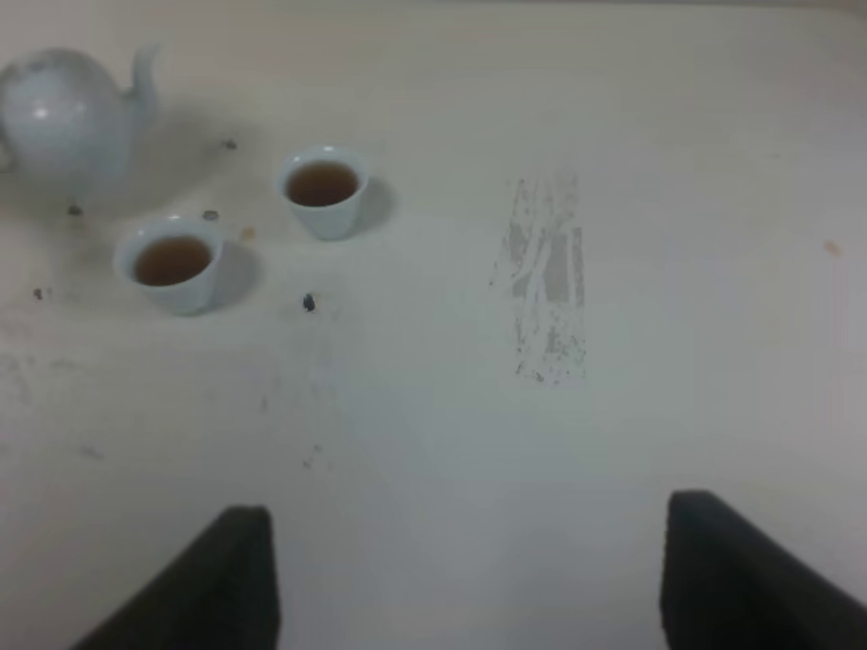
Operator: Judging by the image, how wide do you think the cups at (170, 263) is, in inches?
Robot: 2.1
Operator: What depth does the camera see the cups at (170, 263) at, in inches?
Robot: 18.6
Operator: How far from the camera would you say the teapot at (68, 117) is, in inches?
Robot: 16.7
